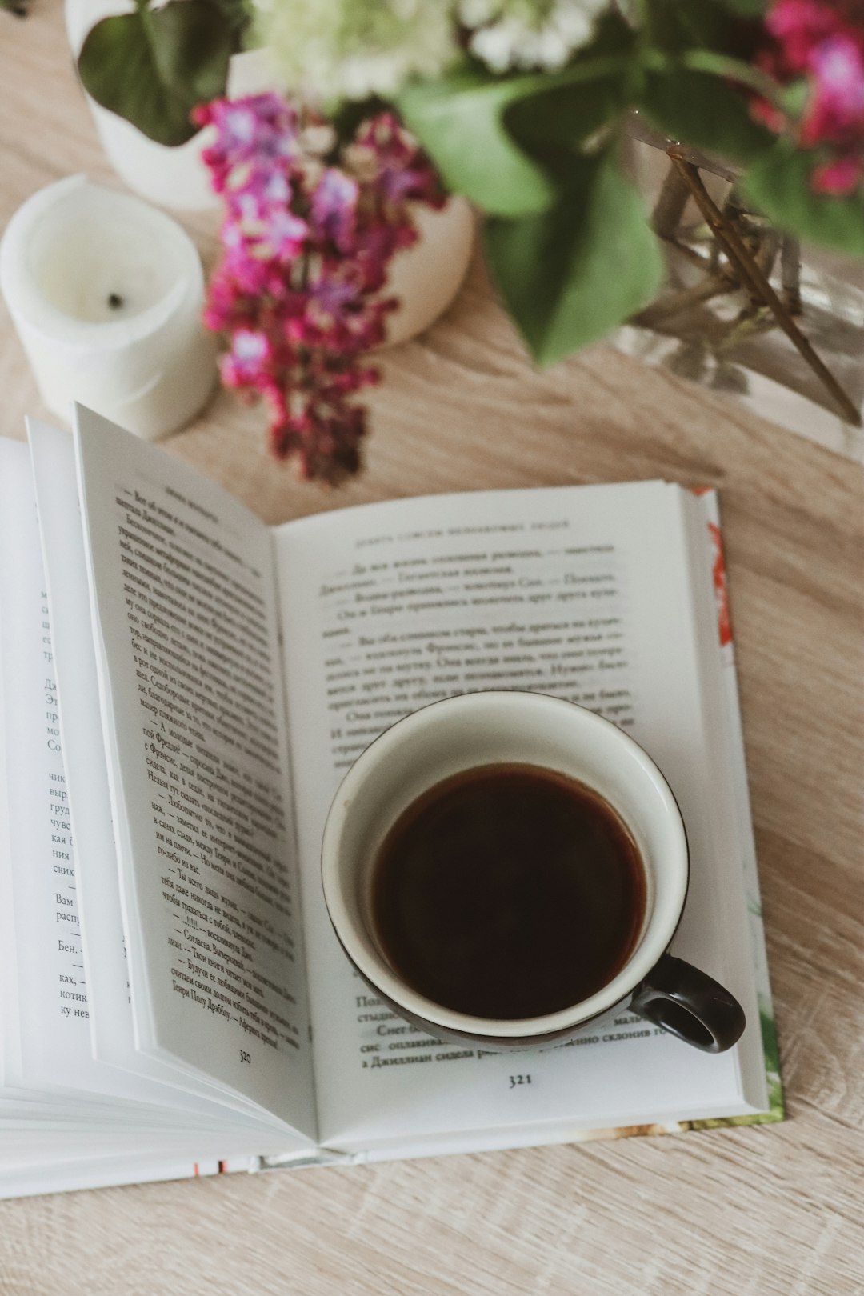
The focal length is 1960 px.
Input: Depth reading at the black coffee in mug located at column 508, row 892 (cm)?
Output: 57.4 centimeters
Input: Measure how far the white ceramic mug located at column 547, row 750 and the mug rim located at column 462, row 1019 are from each other. Report lengths in cm.
Output: 9.6 centimeters
Input: Judge whether the white ceramic mug located at column 547, row 750 lies more than 140 centimeters away from the camera.
Output: no
Input: I need to know if the mug rim is closer than 70 centimeters to the camera.
Output: yes
Input: What's the depth of the book page located at column 196, row 773 in this frame (cm)?
Output: 56.3 centimeters
Input: What's the range from the camera to point column 16, row 530 (cm)?
Output: 57.5 centimeters
